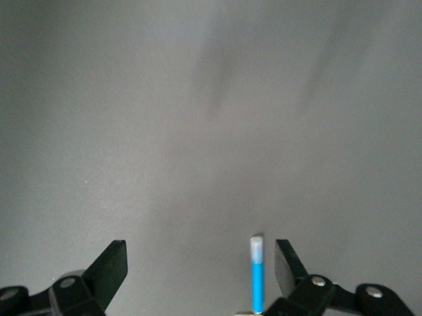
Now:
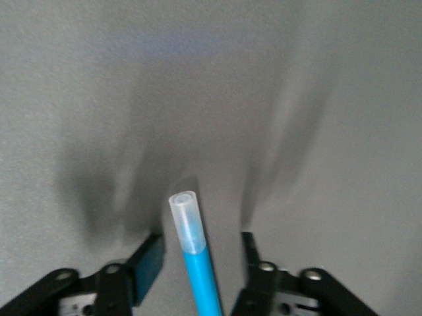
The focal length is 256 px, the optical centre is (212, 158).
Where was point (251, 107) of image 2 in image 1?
[291, 208]
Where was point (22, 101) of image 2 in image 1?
[207, 199]
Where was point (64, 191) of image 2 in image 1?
[212, 230]
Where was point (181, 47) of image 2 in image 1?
[266, 185]
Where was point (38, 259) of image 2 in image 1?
[197, 251]
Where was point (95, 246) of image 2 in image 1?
[217, 251]
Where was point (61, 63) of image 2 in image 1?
[223, 189]
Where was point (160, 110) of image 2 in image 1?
[253, 206]
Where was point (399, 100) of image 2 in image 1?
[378, 211]
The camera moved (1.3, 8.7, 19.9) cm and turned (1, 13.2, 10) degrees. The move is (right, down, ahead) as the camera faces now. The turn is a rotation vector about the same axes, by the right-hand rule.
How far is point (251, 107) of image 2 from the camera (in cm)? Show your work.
In image 1: (291, 208)
Lens distortion: small
Corrected for the turn = (291, 208) rotated by (-1, -13.2, -10) degrees = (238, 201)
Shift in y = 201 - 107 = 94 px
Pixels from centre = 201 - 158 = 43 px
Depth = (focal length * move down - pixels from centre * move ahead) / shift = (256 * 8.7 - 43 * 19.9) / 94 = (2227.2 - 855.7) / 94 = 1371.5 / 94 = 14.6 cm
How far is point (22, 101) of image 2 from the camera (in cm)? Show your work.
In image 1: (207, 199)
Lens distortion: small
Corrected for the turn = (207, 199) rotated by (-1, -13.2, -10) degrees = (155, 210)
Shift in x = 155 - 22 = 133 px
Pixels from centre = 155 - 212 = -57 px
Depth = (focal length * move right - pixels from centre * move ahead) / shift = (256 * 1.3 - (-57) * 19.9) / 133 = (332.8 - (-1134.3)) / 133 = 1467.1 / 133 = 11.0 cm
